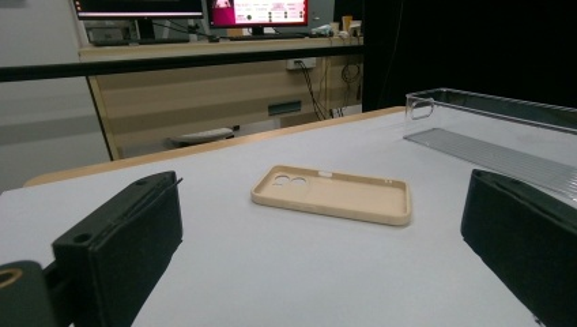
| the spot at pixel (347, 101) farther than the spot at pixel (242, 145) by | 139cm |
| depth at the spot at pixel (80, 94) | 121cm |
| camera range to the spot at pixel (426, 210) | 30cm |
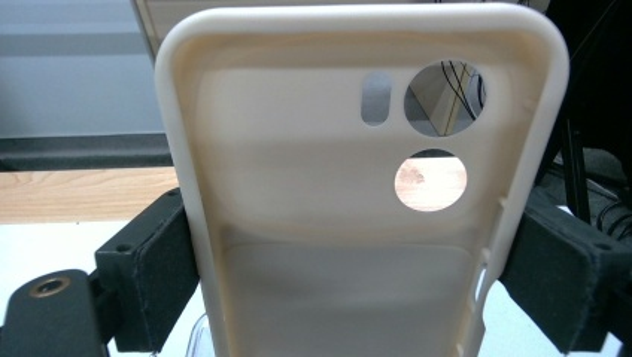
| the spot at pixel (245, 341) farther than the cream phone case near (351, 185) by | 2cm |
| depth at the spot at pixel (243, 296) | 9cm |
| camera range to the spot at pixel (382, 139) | 7cm |
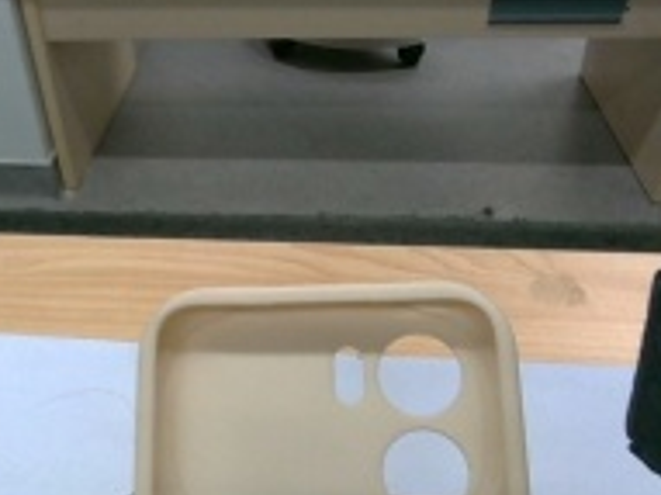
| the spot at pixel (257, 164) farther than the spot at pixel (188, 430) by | 144cm |
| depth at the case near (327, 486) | 16cm |
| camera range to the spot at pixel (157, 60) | 202cm |
